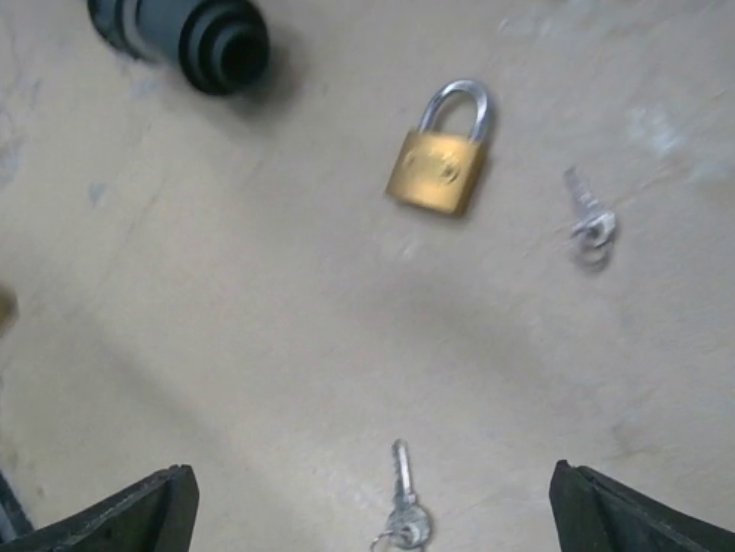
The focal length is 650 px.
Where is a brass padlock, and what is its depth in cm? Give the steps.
Pixel: (439, 158)
Edges: (422, 206), (472, 80)
Size in pixels = √((472 − 422)² + (206 − 80)²) = 136 px
Actual size ≈ 6.1 cm
Depth = focal length × actual size ÷ size in pixels = 650 × 6.1 ÷ 136 = 29.2 cm
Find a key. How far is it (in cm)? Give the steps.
Pixel: (409, 527)
Edges: (408, 456), (408, 548)
Size in pixels = 548 − 456 = 92 px
Actual size ≈ 3.7 cm
Depth = focal length × actual size ÷ size in pixels = 650 × 3.7 ÷ 92 = 26.1 cm
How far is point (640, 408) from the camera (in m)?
0.23
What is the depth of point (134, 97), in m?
0.40
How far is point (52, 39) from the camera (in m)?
0.46
